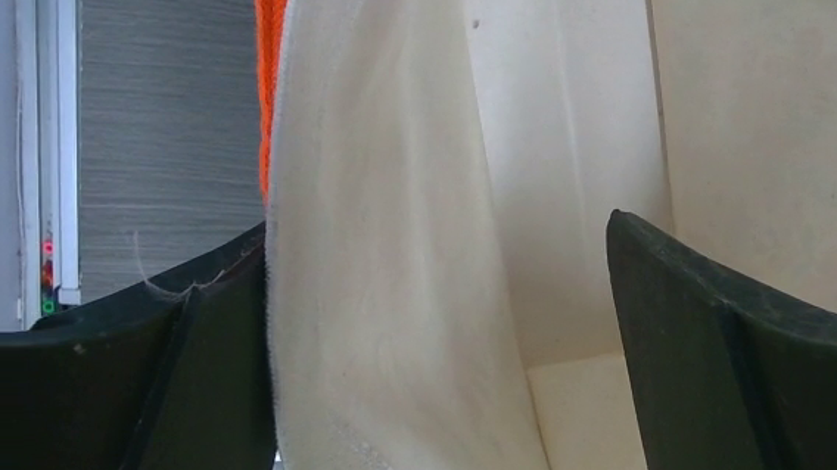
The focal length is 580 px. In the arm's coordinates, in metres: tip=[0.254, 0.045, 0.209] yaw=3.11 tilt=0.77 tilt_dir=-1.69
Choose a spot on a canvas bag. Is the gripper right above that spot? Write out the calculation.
Canvas bag: at (571, 6)
Going straight down, the gripper lands at: (438, 140)
Offset right in the picture ≈ 0.078 m
Offset up in the picture ≈ 0.081 m
Picture right, in the arm's axes = (cos(yaw), sin(yaw)) = (cos(3.11), sin(3.11)) = (-1.000, 0.032)
Picture up, in the arm's axes = (-sin(yaw), cos(yaw)) = (-0.032, -1.000)
Move = offset right · picture right + offset up · picture up = 0.078 · (-1.000, 0.032) + 0.081 · (-0.032, -1.000) = (-0.081, -0.079) m
Goal = tip + move = (0.254, 0.045) + (-0.081, -0.079) = (0.173, -0.034) m
Length of the move = √((-0.081)² + (-0.079)²) = 0.113 m
Lined up (within 0.02 m)? 0.113 ≥ 0.02, so no
